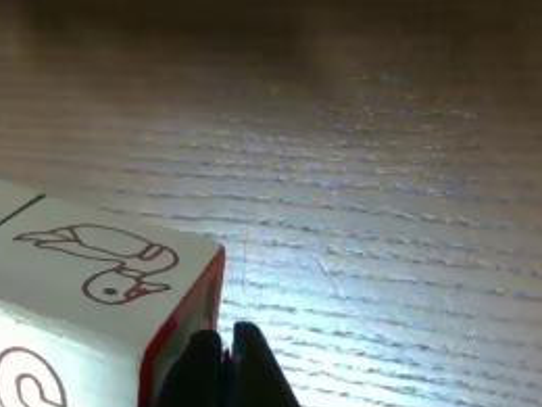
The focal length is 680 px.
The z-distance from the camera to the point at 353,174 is 16.6 centimeters.
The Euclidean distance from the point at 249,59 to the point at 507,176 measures 6.6 centimeters.
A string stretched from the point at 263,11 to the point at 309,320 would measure 7.8 centimeters.
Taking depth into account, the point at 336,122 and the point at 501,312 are 5.7 centimeters apart.
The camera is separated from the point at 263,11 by 16.4 centimeters.
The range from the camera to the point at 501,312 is 16.4 centimeters.
